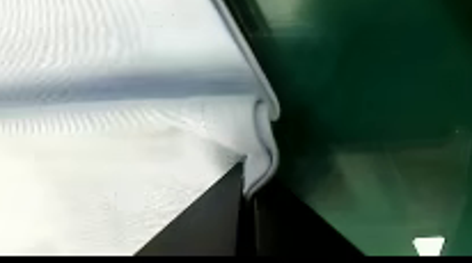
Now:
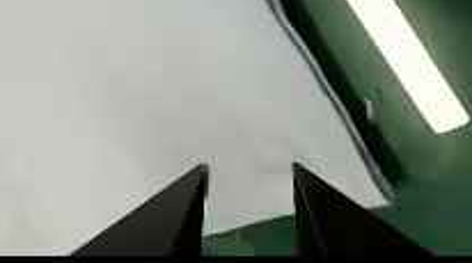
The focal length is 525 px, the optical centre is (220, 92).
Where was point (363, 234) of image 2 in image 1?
on the gripper
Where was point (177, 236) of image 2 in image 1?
on the gripper
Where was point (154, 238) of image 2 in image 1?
on the gripper
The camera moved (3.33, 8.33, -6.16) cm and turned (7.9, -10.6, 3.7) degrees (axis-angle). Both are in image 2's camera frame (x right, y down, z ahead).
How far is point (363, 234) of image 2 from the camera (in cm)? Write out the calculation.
Match in image 1: it moves with the camera, so can't triangulate
Depth by eye ~ 11.4 cm
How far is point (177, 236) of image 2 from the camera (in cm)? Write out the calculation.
Match in image 1: it moves with the camera, so can't triangulate
Depth by eye ~ 12.5 cm
